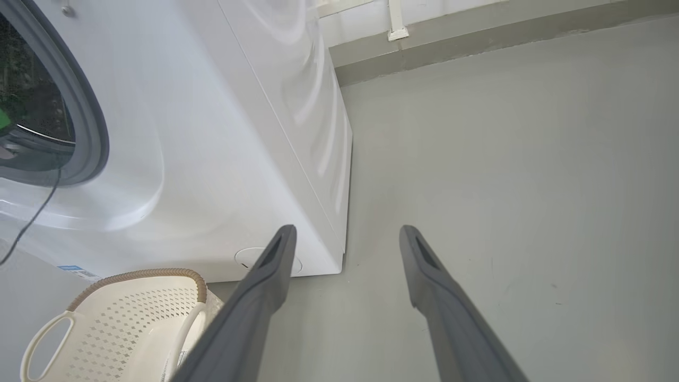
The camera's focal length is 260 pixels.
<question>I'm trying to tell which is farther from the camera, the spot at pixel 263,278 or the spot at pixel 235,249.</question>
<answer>spot at pixel 235,249</answer>
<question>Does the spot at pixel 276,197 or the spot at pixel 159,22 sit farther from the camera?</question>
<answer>spot at pixel 276,197</answer>
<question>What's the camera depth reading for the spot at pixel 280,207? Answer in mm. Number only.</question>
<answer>306</answer>
